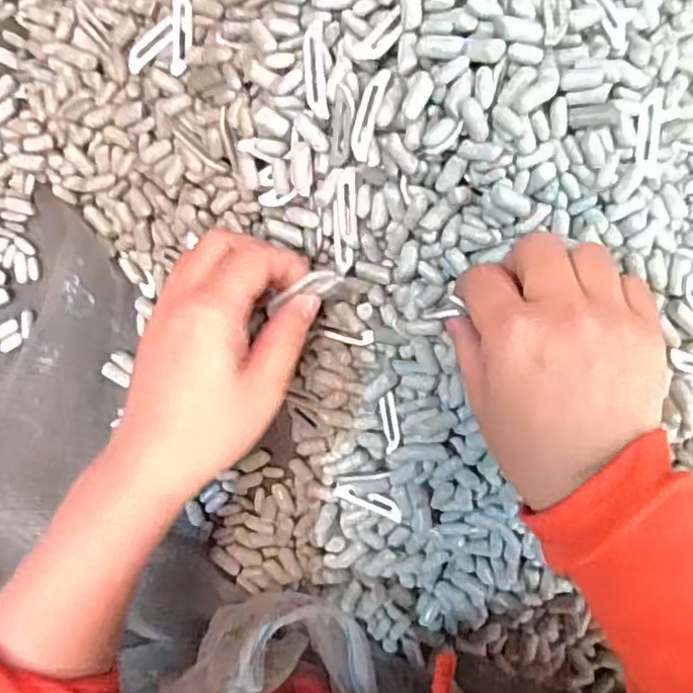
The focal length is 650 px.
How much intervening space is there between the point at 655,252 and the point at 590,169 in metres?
0.064

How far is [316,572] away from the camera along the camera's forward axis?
39.3cm

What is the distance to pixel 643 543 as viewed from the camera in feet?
0.742

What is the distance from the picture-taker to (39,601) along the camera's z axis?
0.832 ft

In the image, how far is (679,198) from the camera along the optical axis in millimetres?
319

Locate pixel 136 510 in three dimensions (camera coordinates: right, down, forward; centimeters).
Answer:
(-8.5, 6.6, 26.7)

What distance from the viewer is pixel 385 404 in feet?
1.163

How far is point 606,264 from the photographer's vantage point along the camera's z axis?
274mm

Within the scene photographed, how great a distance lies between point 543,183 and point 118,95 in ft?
0.764

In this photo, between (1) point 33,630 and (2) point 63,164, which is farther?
(2) point 63,164

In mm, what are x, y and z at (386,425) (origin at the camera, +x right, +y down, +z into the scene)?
(22, 43, 354)

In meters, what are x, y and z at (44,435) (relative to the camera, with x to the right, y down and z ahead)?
(-0.174, 0.051, 0.382)

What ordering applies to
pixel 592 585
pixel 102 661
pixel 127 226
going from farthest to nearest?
1. pixel 127 226
2. pixel 102 661
3. pixel 592 585

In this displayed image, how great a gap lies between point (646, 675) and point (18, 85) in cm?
43.6

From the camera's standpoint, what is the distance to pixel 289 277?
1.023ft

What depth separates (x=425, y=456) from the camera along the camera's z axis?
0.338 m

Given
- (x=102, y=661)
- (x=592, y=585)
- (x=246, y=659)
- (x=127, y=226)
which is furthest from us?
(x=127, y=226)

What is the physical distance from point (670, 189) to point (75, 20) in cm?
33.4

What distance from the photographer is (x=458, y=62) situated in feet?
0.881

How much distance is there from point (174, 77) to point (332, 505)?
0.820 ft

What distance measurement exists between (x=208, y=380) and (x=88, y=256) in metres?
0.154

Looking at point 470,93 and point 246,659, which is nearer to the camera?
point 470,93

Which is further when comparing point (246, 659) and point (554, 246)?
point (246, 659)
